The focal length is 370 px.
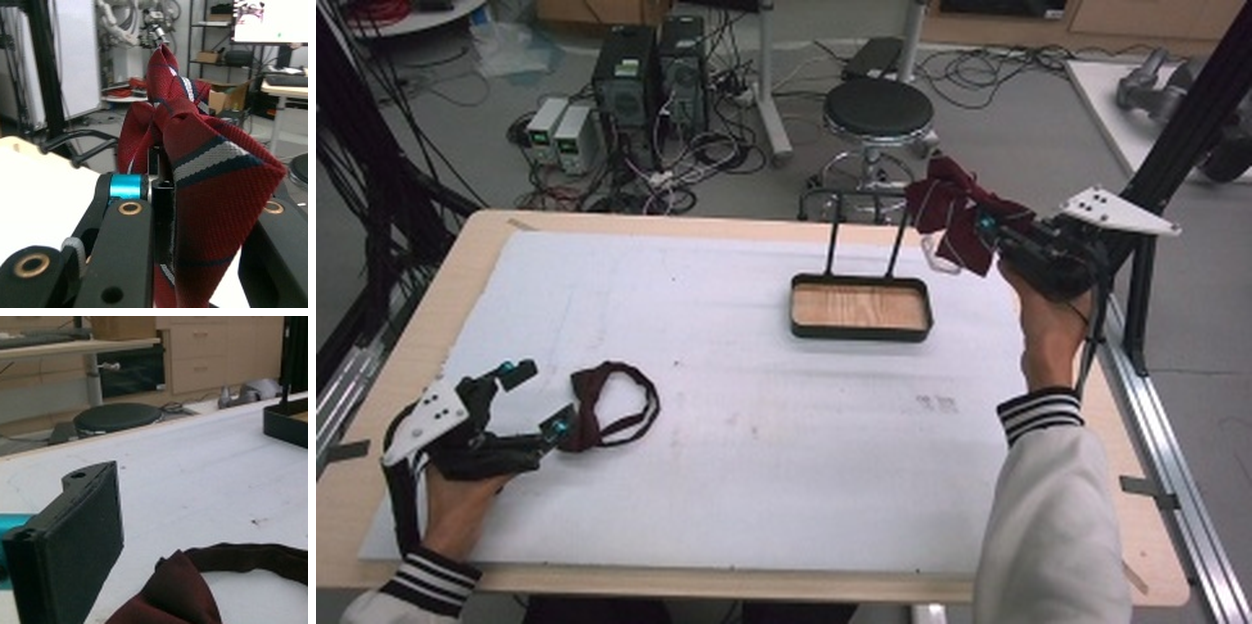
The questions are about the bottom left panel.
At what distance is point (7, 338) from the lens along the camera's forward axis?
4.914ft

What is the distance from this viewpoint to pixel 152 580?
19.3cm

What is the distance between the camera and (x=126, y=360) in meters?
2.776

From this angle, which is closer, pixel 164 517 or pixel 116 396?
pixel 164 517

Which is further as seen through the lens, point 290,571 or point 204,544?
point 204,544

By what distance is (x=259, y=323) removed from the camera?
3.129 meters

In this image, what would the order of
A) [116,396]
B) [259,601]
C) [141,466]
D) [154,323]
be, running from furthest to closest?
[116,396]
[154,323]
[141,466]
[259,601]

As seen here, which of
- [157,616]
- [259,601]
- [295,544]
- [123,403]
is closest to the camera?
[157,616]

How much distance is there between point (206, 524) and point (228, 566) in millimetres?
54

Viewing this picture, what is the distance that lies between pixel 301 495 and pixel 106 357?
256.6 cm

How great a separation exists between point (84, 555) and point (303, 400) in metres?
0.467

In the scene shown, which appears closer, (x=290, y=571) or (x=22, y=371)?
(x=290, y=571)

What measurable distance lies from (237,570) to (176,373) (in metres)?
2.857

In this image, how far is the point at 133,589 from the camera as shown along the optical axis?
0.214 meters

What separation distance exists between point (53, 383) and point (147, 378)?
1080 millimetres

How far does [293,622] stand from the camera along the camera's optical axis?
17.6cm

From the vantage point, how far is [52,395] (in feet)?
6.460

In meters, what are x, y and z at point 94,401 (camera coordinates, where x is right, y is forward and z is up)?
(-0.308, 2.092, 0.368)

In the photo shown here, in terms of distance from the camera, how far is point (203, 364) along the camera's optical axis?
9.904 feet

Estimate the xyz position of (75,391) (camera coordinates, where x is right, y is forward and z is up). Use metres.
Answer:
(-0.395, 2.045, 0.410)

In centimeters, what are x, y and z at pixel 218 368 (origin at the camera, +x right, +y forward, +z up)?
(55.2, 309.4, 87.0)

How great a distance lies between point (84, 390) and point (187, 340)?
1.184 metres

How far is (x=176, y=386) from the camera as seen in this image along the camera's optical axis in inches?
117.57
